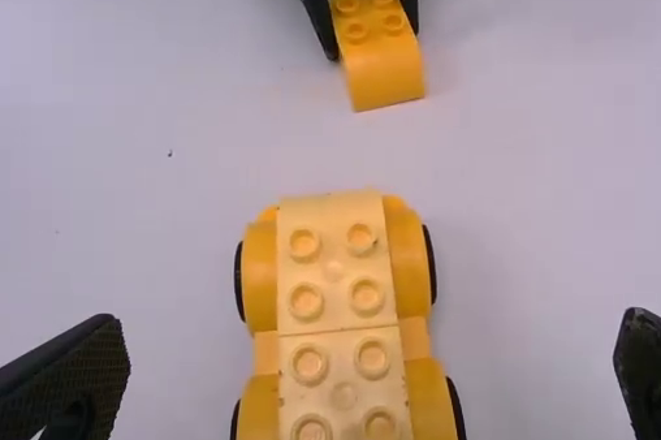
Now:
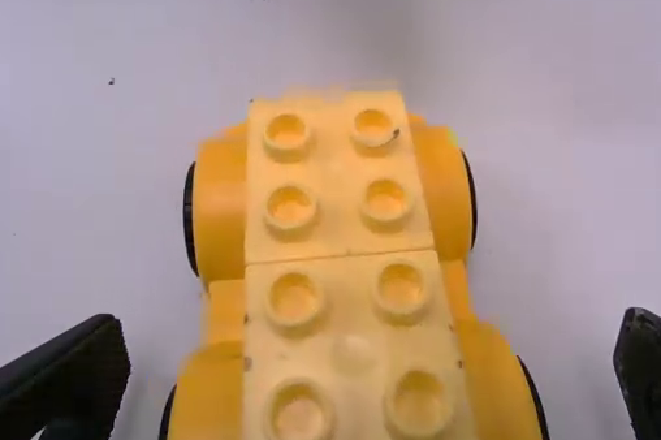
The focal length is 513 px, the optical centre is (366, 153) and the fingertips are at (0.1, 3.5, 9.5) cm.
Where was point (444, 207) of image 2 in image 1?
[410, 276]
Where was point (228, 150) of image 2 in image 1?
[265, 233]
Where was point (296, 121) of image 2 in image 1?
[308, 235]
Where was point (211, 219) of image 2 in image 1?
[254, 288]
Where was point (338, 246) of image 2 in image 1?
[336, 325]
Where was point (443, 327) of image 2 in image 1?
[398, 378]
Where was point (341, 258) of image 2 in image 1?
[337, 332]
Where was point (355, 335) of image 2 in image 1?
[344, 385]
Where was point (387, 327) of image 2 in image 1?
[363, 380]
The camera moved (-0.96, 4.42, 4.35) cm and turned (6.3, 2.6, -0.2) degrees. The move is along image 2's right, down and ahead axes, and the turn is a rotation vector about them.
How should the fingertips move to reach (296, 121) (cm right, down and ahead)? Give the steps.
Same point in image 1: (308, 235)
Lens distortion: small
Corrected for the turn = (308, 235) rotated by (-6.3, -2.6, 0.2) degrees = (282, 295)
Shift in y = 295 - 121 = 174 px
Pixels from centre = 295 - 153 = 142 px
Depth = (focal length * move down - pixels from centre * move ahead) / shift = (513 * 4.42 - 142 * 4.35) / 174 = (2267.46 - 617.7) / 174 = 1649.76 / 174 = 9.5 cm
Right of the camera = (x - centre x) * depth / focal length = (296 - 366) * 9.5 / 513 = -1.3 cm
Down from the camera = (y - centre y) * depth / focal length = (121 - 153) * 9.5 / 513 = -0.6 cm
From the fingertips = (right, down, depth) - fingertips = (-1.3, -0.6, 9.5) - (0.1, 3.5, 9.5) = (-1.4, -4.1, 0.0) cm
Between the fingers? no
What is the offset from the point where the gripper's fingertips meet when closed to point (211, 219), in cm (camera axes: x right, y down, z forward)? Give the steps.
Same point in image 1: (254, 288)
Lens distortion: small
Corrected for the turn = (254, 288) rotated by (-6.3, -2.6, 0.2) degrees = (224, 352)
Shift in y = 352 - 219 = 133 px
Pixels from centre = 352 - 153 = 199 px
Depth = (focal length * move down - pixels from centre * move ahead) / shift = (513 * 4.42 - 199 * 4.35) / 133 = (2267.46 - 865.65) / 133 = 1401.81 / 133 = 10.5 cm
Right of the camera = (x - centre x) * depth / focal length = (211 - 366) * 10.5 / 513 = -3.2 cm
Down from the camera = (y - centre y) * depth / focal length = (219 - 153) * 10.5 / 513 = 1.4 cm
From the fingertips = (right, down, depth) - fingertips = (-3.2, 1.4, 10.5) - (0.1, 3.5, 9.5) = (-3.3, -2.1, 1.0) cm
Between the fingers? no
